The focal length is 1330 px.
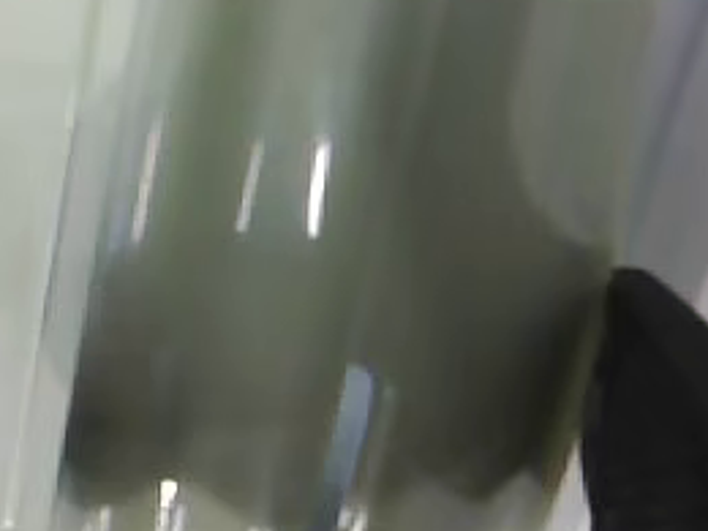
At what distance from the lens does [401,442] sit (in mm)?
106

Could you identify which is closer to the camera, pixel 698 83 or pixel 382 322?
pixel 382 322

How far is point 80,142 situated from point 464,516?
45 millimetres

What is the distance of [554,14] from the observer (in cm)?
9.2

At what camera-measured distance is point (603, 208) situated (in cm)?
10.8

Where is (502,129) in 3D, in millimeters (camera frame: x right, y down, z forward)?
(11, -10, 95)

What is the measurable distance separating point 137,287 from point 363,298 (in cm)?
2.0

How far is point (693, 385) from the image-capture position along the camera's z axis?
9.8 cm

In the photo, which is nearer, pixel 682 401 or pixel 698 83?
pixel 682 401

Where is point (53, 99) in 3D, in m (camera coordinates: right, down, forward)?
(-0.028, -0.015, 0.121)

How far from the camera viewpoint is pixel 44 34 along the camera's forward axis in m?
0.121

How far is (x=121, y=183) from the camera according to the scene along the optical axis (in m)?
0.106

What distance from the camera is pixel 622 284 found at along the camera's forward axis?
0.115 metres

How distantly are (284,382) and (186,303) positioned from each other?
1.0cm

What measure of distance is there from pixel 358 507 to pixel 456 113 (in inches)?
1.30

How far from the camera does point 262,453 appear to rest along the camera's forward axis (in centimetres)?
10.4

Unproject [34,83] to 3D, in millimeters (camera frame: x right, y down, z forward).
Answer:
(-30, -17, 124)

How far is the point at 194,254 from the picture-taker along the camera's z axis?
10.2 centimetres

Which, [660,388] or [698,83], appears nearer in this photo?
[660,388]
